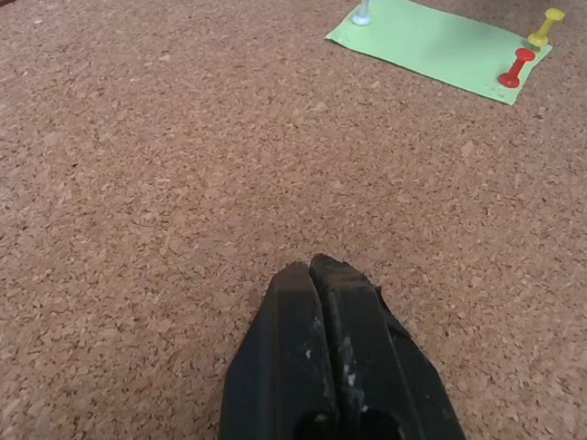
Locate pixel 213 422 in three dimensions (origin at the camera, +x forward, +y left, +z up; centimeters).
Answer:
(8.3, 1.6, -4.0)

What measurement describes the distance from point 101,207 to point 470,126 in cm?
11.8

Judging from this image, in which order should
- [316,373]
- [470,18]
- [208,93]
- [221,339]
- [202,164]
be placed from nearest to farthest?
[316,373]
[221,339]
[202,164]
[208,93]
[470,18]

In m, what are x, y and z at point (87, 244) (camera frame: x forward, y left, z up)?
(0.107, 0.052, -0.006)

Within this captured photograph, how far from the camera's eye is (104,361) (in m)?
0.089

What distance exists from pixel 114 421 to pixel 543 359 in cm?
9.3

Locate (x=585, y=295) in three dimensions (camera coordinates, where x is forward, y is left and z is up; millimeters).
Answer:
(109, -73, -19)

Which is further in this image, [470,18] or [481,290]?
[470,18]

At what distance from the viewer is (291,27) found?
0.587 ft

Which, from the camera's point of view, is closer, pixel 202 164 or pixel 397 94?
pixel 202 164

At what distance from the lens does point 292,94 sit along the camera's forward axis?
0.151 metres

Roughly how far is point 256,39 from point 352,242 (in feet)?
0.328

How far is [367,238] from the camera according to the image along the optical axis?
0.115 m

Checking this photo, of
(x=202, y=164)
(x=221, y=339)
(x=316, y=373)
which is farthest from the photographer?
(x=202, y=164)

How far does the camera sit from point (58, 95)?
142 millimetres

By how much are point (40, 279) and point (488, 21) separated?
0.657 feet

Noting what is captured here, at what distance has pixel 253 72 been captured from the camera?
6.18 inches

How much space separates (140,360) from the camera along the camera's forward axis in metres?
0.090

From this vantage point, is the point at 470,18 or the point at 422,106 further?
the point at 470,18

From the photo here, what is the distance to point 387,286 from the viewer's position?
10.6 centimetres

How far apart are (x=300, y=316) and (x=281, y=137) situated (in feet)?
0.247

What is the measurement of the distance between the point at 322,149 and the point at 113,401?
89mm

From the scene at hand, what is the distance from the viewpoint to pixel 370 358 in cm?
6.3
